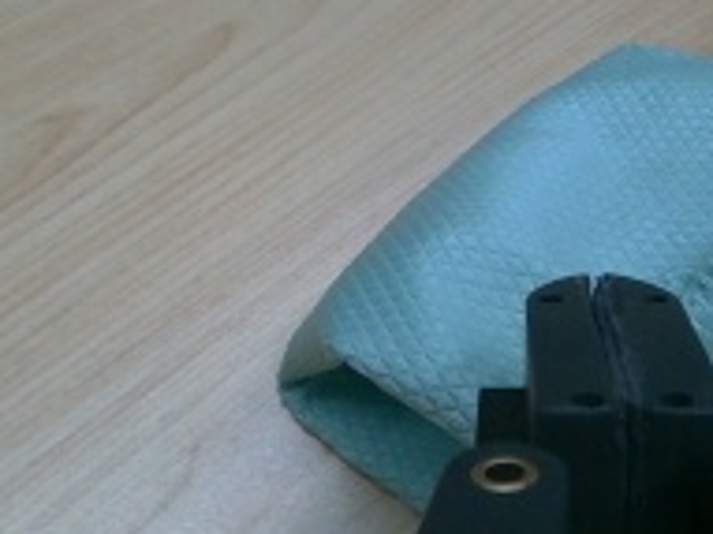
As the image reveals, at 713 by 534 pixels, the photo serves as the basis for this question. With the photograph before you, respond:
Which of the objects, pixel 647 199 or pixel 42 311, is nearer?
pixel 647 199

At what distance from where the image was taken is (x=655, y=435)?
73mm

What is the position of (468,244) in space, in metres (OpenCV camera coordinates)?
(0.017, -0.003, 0.121)

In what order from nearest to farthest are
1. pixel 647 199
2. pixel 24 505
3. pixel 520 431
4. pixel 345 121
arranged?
pixel 520 431 < pixel 647 199 < pixel 24 505 < pixel 345 121

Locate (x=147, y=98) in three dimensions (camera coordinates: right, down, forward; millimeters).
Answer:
(-50, -42, 216)

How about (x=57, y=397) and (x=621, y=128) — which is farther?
(x=57, y=397)

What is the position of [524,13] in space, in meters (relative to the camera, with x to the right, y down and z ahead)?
(0.049, -0.074, 0.234)

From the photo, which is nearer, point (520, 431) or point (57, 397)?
point (520, 431)

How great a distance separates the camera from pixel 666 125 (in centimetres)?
14.0

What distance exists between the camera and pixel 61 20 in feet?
0.768

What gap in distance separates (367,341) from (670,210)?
0.056 metres

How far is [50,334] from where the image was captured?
0.178 m

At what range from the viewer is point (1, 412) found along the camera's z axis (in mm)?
169

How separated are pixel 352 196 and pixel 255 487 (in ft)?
0.239

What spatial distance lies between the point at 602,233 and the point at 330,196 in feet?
0.272

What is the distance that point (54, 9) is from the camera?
23.7 centimetres

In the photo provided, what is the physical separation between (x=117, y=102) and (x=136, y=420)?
8.8 centimetres

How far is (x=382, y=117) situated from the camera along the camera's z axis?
0.211 metres

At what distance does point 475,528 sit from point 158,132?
0.166 m

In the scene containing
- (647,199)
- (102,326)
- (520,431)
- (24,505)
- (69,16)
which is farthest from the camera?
(69,16)

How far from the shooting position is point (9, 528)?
15.5 cm

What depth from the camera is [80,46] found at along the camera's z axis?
0.228 metres
